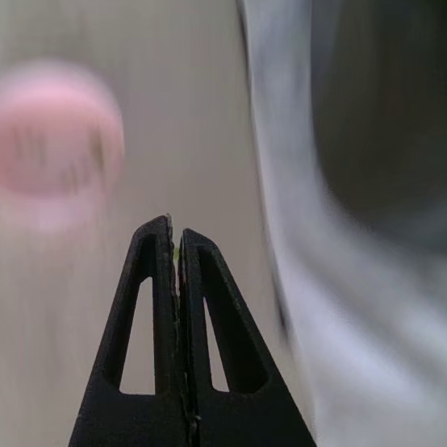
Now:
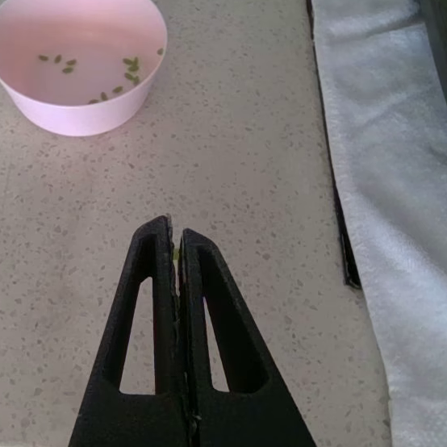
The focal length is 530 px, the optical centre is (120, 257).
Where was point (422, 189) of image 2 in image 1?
[341, 243]
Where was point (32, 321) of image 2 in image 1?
[33, 382]
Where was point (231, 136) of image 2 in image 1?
[185, 201]
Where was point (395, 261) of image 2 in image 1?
[319, 309]
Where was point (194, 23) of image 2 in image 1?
[148, 89]
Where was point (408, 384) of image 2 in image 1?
[328, 409]
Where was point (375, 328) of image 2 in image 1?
[303, 365]
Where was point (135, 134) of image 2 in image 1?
[103, 206]
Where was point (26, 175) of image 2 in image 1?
[14, 252]
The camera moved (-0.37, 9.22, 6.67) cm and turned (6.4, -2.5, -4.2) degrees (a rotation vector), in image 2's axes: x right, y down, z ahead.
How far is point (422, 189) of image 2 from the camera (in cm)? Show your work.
Same point in image 1: (341, 243)
Lens distortion: small
Corrected for the turn = (341, 243) rotated by (-6.4, 2.5, 4.2) degrees = (368, 320)
Disparity in y = 320 - 189 = 131 px
Pixels from centre = 320 - 257 = 63 px
Depth = (focal length * move down - pixels from centre * move ahead) / disparity = (530 * 9.22 - 63 * 6.67) / 131 = (4886.6 - 420.21) / 131 = 4466.39 / 131 = 34.1 cm
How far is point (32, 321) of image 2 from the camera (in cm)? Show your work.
Same point in image 1: (33, 382)
Lens distortion: small
Corrected for the turn = (33, 382) rotated by (-6.4, 2.5, 4.2) degrees = (43, 439)
Disparity in y = 439 - 321 = 118 px
Pixels from centre = 439 - 257 = 182 px
Depth = (focal length * move down - pixels from centre * move ahead) / disparity = (530 * 9.22 - 182 * 6.67) / 118 = (4886.6 - 1213.94) / 118 = 3672.66 / 118 = 31.1 cm
